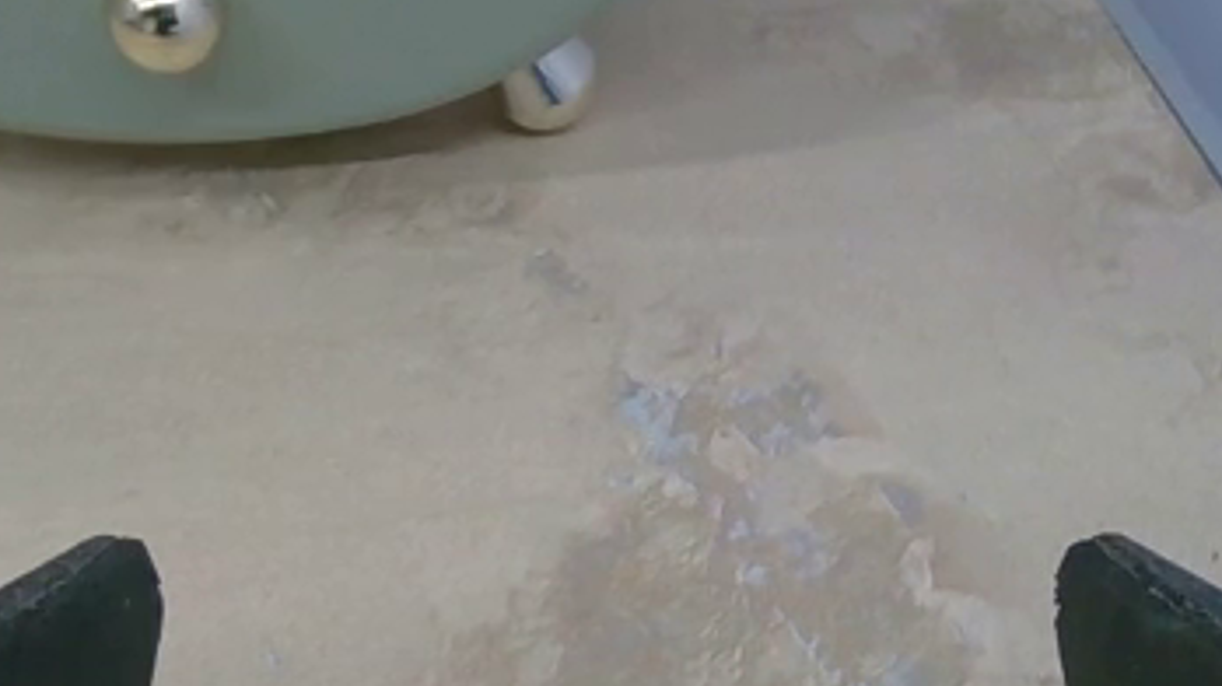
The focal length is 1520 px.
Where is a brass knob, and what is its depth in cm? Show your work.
Position in the image: (162, 1)
Edges: (110, 12), (222, 12)
Size in pixels = 222 - 110 = 112 px
True size ~ 2.0 cm
Distance from the camera = focal length * true size / size in pixels = 1520 * 2.0 / 112 = 27.1 cm
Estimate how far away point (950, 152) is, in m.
0.365
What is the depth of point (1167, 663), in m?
0.121
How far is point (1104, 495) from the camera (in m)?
0.303
